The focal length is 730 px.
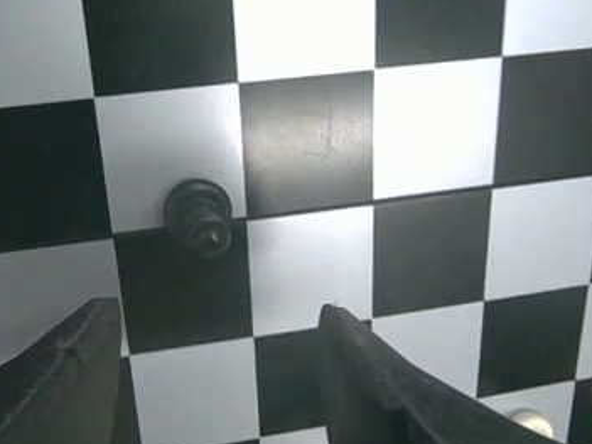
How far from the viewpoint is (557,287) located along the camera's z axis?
20.7 centimetres

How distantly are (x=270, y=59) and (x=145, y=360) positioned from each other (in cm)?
7.9

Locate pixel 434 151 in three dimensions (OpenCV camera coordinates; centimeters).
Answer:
(3.3, -1.7, 18.1)

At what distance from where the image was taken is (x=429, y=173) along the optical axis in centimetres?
18.3

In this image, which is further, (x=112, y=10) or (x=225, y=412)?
(x=225, y=412)

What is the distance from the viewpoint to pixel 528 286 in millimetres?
204

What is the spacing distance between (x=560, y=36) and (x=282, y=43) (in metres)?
0.068

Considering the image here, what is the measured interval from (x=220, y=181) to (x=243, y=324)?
0.039m

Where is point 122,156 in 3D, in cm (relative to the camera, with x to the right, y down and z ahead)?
(-3.9, -1.5, 16.1)

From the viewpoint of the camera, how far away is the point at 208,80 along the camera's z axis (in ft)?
0.525

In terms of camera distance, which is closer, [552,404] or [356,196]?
[356,196]

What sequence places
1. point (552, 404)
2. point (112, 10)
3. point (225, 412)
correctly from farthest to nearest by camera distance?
1. point (552, 404)
2. point (225, 412)
3. point (112, 10)

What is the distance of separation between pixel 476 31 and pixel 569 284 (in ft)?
0.253

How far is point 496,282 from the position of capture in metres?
0.201

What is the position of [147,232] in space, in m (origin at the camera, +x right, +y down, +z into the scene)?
(-0.035, 0.002, 0.169)

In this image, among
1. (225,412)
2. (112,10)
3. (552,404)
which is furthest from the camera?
(552,404)

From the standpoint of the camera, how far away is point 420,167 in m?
0.182

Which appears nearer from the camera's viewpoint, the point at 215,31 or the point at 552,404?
the point at 215,31

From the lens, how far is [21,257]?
163 mm

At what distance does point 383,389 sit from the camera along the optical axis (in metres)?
0.097

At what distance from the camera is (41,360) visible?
0.104 metres

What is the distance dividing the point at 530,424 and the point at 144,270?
0.404 feet
